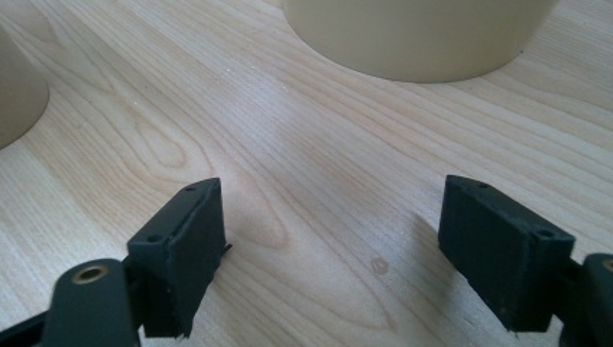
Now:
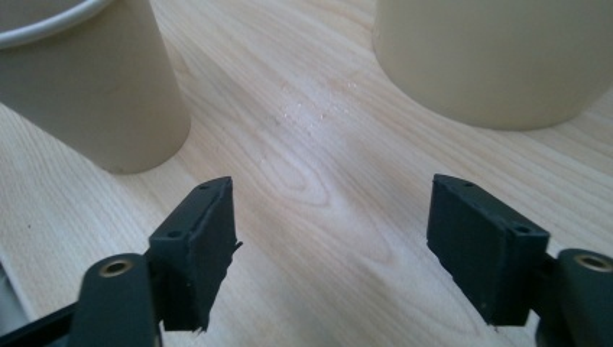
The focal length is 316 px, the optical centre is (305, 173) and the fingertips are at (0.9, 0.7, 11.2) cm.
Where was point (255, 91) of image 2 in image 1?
[136, 58]
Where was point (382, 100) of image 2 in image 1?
[287, 59]
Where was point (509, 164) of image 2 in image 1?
[434, 119]
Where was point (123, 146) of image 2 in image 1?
out of view
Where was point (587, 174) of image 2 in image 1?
[521, 124]
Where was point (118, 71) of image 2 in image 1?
out of view
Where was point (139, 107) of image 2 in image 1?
out of view
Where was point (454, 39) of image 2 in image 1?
out of view
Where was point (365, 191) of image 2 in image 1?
[259, 163]
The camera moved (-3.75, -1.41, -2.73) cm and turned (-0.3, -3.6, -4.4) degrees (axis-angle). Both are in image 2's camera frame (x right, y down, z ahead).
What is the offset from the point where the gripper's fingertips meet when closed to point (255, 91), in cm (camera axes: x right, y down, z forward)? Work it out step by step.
Match in image 1: (136, 58)
Lens distortion: small
Without the rotation = (136, 58) rotated by (0.3, 3.6, 4.4) degrees = (169, 48)
Shift in x = 169 - 255 = -86 px
Pixels from centre = 169 - 305 = -136 px
Depth = (focal length · move right - pixels from centre · move ahead) / shift = (316 · (-3.75) - (-136) · (-2.73)) / (-86) = (-1185 - 371.28) / (-86) = -1556.28 / (-86) = 18.1 cm
Right of the camera = (x - centre x) · depth / focal length = (255 - 305) · 18.1 / 316 = -2.9 cm
Down from the camera = (y - centre y) · depth / focal length = (91 - 173) · 18.1 / 316 = -4.7 cm
Offset = (right, down, depth) - fingertips = (-2.9, -4.7, 18.1) - (0.9, 0.7, 11.2) = (-3.8, -5.4, 6.9) cm
Between the fingers? no
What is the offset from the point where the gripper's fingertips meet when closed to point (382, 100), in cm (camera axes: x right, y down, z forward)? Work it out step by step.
Match in image 1: (287, 59)
Lens distortion: small
Without the rotation = (287, 59) rotated by (0.3, 3.6, 4.4) degrees = (316, 57)
Shift in x = 316 - 382 = -66 px
Pixels from centre = 316 - 305 = 11 px
Depth = (focal length · move right - pixels from centre · move ahead) / shift = (316 · (-3.75) - 11 · (-2.73)) / (-66) = (-1185 - (-30.03)) / (-66) = -1154.97 / (-66) = 17.5 cm
Right of the camera = (x - centre x) · depth / focal length = (382 - 305) · 17.5 / 316 = 4.3 cm
Down from the camera = (y - centre y) · depth / focal length = (100 - 173) · 17.5 / 316 = -4.0 cm
Offset = (right, down, depth) - fingertips = (4.3, -4.0, 17.5) - (0.9, 0.7, 11.2) = (3.4, -4.7, 6.3) cm
Between the fingers? no
